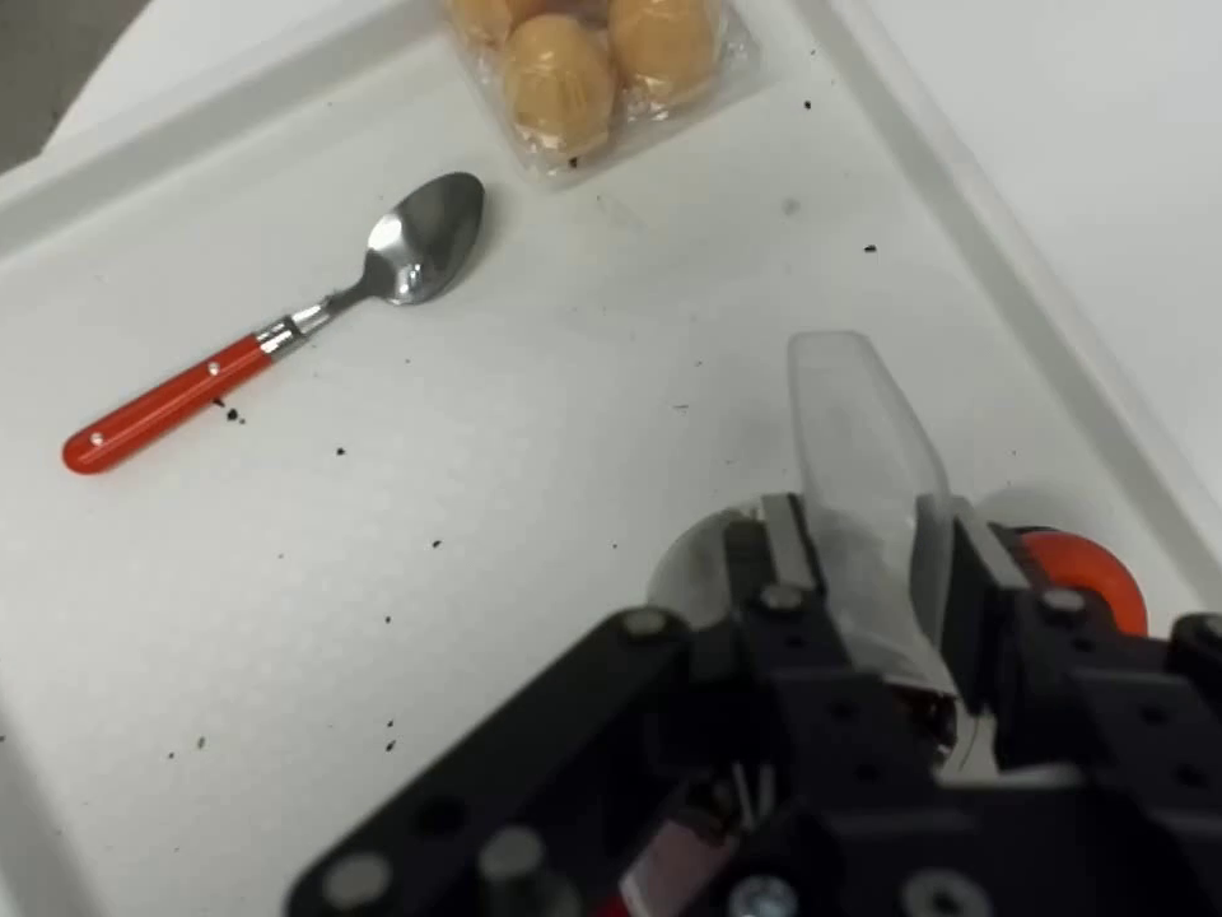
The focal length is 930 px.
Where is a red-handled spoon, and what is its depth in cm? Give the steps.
Position in the image: (281, 333)
Edges: (105, 472), (485, 199)
Size in pixels = sqrt((485 - 105)^2 + (472 - 199)^2) = 468 px
Real size: about 18.3 cm
Depth = focal length * real size / size in pixels = 930 * 18.3 / 468 = 36.4 cm
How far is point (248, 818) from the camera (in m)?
0.348
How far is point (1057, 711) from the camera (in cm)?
10.8
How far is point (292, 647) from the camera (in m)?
0.358
